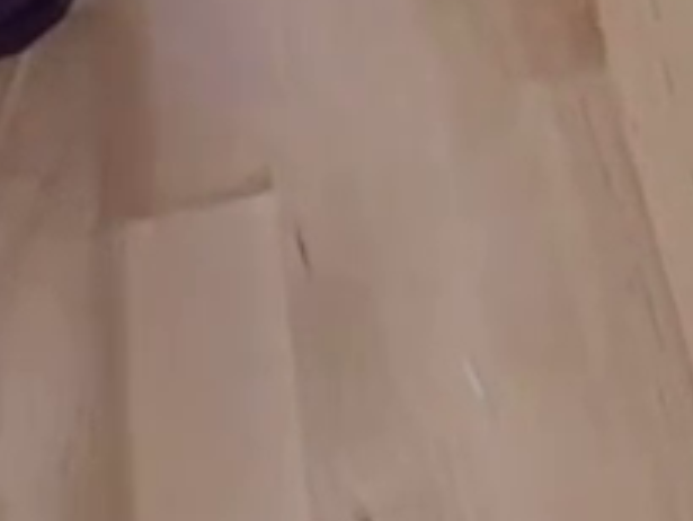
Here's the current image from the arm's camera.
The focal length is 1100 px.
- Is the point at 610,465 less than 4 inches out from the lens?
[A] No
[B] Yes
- A
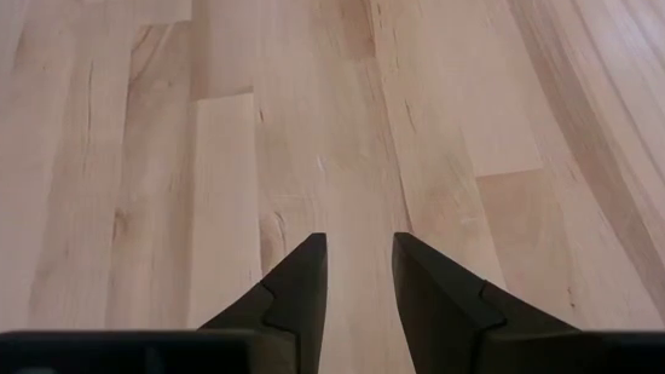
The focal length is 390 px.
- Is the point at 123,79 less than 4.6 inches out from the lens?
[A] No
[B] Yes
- A
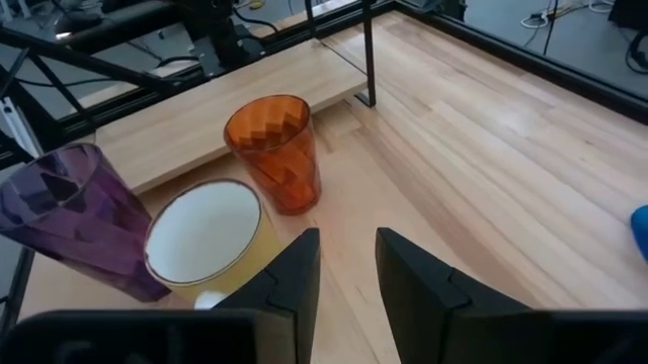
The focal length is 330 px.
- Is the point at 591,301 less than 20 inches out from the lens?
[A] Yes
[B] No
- A
